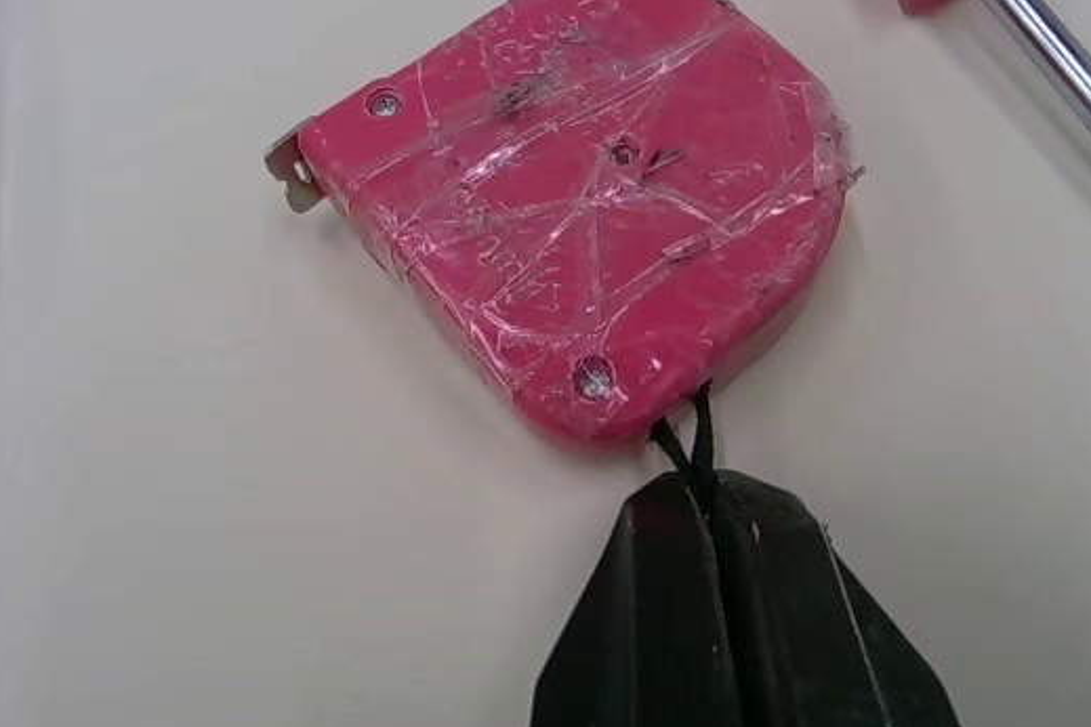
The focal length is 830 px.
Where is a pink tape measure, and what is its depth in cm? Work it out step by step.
Position in the image: (602, 181)
Opposite edges: (446, 43), (771, 339)
Span in pixels = √((771 - 446)² + (339 - 43)²) = 440 px
Real span ≈ 5.7 cm
Depth = focal length × real span / span in pixels = 830 × 5.7 / 440 = 10.8 cm
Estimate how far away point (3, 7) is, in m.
0.134
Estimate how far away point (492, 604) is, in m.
0.099
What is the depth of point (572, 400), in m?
0.092
